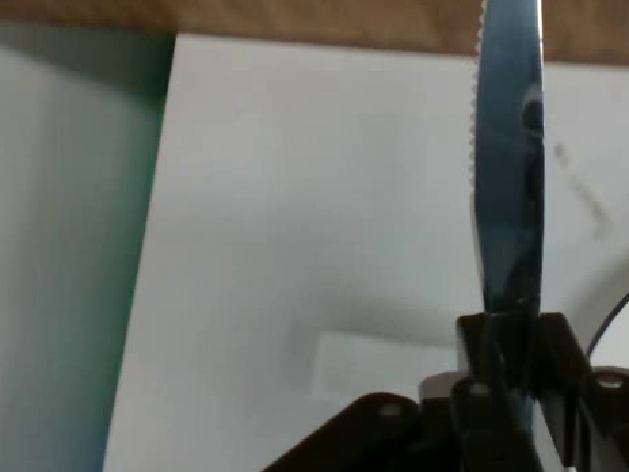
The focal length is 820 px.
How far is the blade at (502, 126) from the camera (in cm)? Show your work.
Real size ≈ 1.4 cm
Edge pixels: (475, 126), (542, 126)
Size in the image = 542 - 475 = 67 px
Depth = focal length × real size / size in the image = 820 × 1.4 / 67 = 17.1 cm
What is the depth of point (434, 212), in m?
0.387
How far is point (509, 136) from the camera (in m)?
0.169
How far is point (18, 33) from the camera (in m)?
0.488
